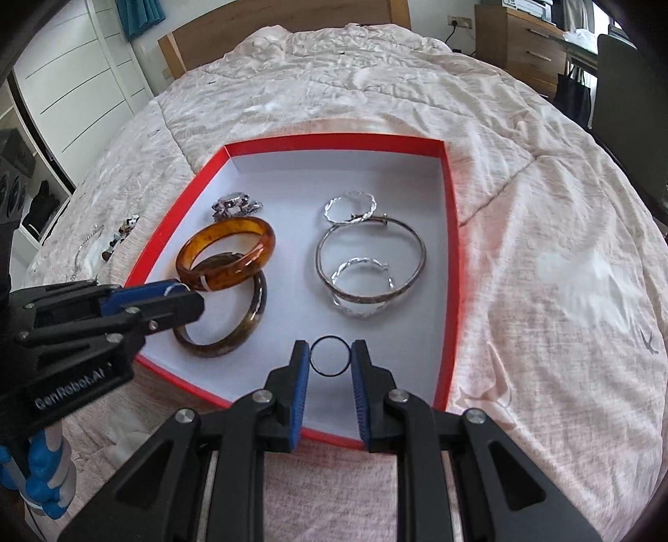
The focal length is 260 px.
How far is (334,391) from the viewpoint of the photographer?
124 mm

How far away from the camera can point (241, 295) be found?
0.524ft

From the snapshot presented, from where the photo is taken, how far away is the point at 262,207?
0.668 feet

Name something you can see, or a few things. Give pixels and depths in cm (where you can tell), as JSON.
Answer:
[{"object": "thin black ring", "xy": [330, 357]}, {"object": "beaded bracelet", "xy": [121, 236]}, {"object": "red box", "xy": [451, 266], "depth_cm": 12.3}, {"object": "wooden headboard", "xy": [292, 26]}, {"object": "amber bangle", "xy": [225, 254]}, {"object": "silver watch", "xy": [236, 205], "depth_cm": 19.4}]

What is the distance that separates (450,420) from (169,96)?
136.9cm

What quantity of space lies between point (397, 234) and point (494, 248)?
6.5 cm

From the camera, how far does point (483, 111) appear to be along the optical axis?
0.23 m

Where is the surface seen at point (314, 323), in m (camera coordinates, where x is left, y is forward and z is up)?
(0.009, 0.146, -0.025)

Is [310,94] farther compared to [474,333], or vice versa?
[310,94]

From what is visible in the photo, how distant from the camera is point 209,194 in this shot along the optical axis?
0.683 feet

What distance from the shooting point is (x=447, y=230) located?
139 mm

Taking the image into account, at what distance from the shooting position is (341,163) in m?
0.20

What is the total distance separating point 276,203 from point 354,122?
0.13 meters

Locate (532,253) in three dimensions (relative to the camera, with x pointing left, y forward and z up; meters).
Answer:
(-0.132, 0.128, 0.018)

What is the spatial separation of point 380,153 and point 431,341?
0.15 m

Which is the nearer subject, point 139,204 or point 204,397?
point 204,397

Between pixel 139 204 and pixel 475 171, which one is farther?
pixel 139 204

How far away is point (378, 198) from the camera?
0.608 ft
